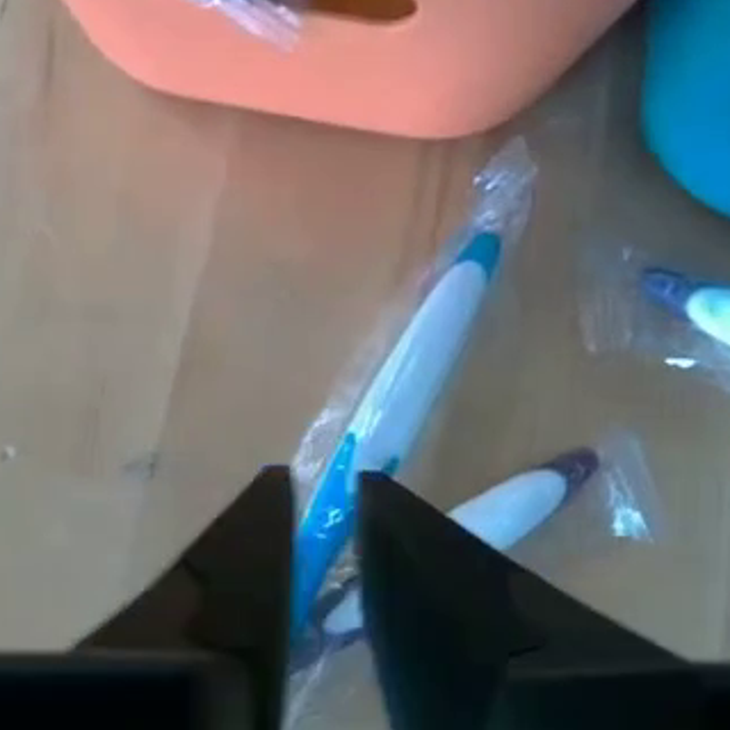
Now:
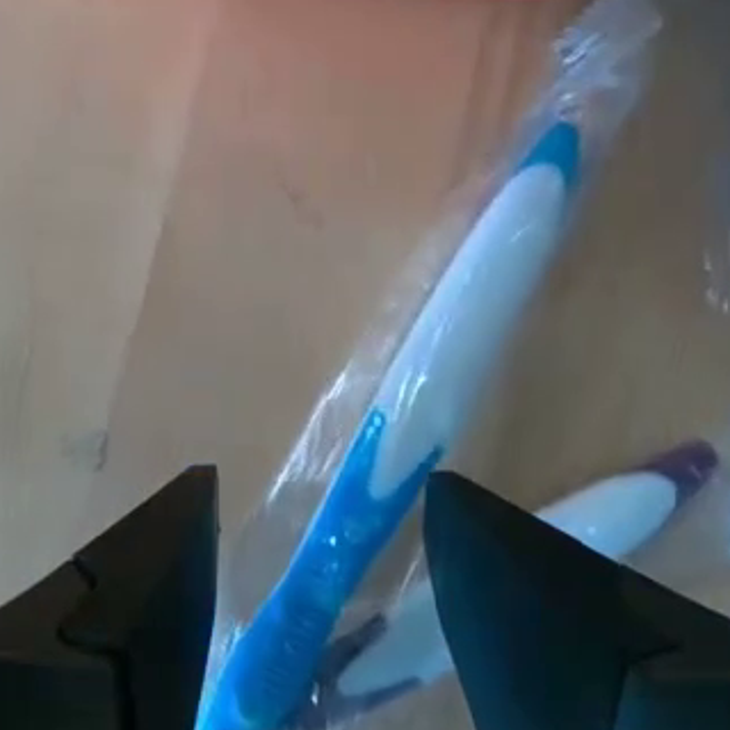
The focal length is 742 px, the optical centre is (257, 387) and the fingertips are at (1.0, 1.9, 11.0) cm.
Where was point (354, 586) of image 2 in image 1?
[337, 553]
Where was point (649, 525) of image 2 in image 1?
[547, 509]
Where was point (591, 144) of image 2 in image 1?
[506, 246]
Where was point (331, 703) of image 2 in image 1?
[320, 640]
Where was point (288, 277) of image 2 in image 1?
[284, 343]
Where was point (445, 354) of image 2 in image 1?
[399, 395]
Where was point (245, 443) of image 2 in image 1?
[258, 457]
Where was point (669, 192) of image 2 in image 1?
[557, 274]
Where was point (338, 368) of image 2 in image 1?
[321, 406]
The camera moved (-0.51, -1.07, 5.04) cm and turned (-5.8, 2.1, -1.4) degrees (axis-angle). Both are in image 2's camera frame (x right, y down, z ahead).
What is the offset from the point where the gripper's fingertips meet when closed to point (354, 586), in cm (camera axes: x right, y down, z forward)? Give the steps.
In image 1: (337, 553)
Lens distortion: small
With the camera's turn undone = (337, 553) rotated by (5.8, -2.1, 1.4) degrees = (305, 477)
Parallax in y = 477 - 586 = -109 px
Pixels from centre = 477 - 387 = 90 px
Depth = (focal length × move down - pixels from centre × move ahead) / parallax = (742 × (-1.07) - 90 × 5.04) / (-109) = (-793.94 - 453.6) / (-109) = -1247.54 / (-109) = 11.4 cm
Right of the camera = (x - centre x) × depth / focal length = (354 - 257) × 11.4 / 742 = 1.5 cm
Down from the camera = (y - centre y) × depth / focal length = (586 - 387) × 11.4 / 742 = 3.1 cm
Offset = (right, down, depth) - fingertips = (1.5, 3.1, 11.4) - (1.0, 1.9, 11.0) = (0.5, 1.2, 0.4) cm
If I closed now, would that point be between the fingertips? maybe
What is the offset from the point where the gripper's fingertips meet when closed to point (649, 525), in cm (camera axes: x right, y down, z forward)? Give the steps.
In image 1: (547, 509)
Lens distortion: small
With the camera's turn undone = (547, 509) rotated by (5.8, -2.1, 1.4) degrees = (511, 438)
Parallax in x = 511 - 649 = -138 px
Pixels from centre = 511 - 257 = 254 px
Depth = (focal length × move right - pixels from centre × move ahead) / parallax = (742 × (-0.51) - 254 × 5.04) / (-138) = (-378.42 - 1280.16) / (-138) = -1658.58 / (-138) = 12.0 cm
Right of the camera = (x - centre x) × depth / focal length = (649 - 257) × 12.0 / 742 = 6.3 cm
Down from the camera = (y - centre y) × depth / focal length = (525 - 387) × 12.0 / 742 = 2.2 cm
Offset = (right, down, depth) - fingertips = (6.3, 2.2, 12.0) - (1.0, 1.9, 11.0) = (5.3, 0.3, 1.0) cm
If I closed now, would that point be between the fingertips? no
